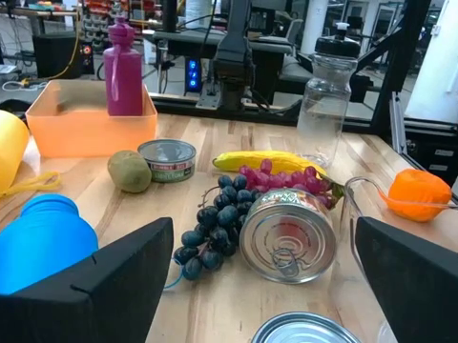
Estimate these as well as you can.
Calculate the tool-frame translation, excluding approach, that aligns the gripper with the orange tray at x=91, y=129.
left 234 mm, down 39 mm
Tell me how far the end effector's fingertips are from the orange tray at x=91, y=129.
435 mm
